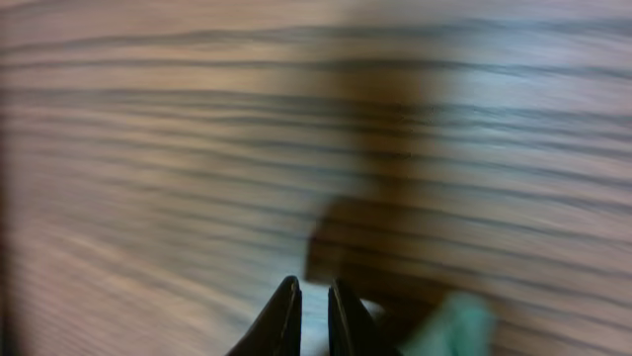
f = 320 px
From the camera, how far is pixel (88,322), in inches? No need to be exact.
About 5 inches.
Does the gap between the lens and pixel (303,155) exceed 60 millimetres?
Yes.
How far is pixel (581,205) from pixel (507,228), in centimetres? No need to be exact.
About 2 centimetres.
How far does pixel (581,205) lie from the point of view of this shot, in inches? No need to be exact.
About 3 inches.
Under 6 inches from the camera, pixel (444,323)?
Yes.
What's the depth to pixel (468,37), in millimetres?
About 81 millimetres.
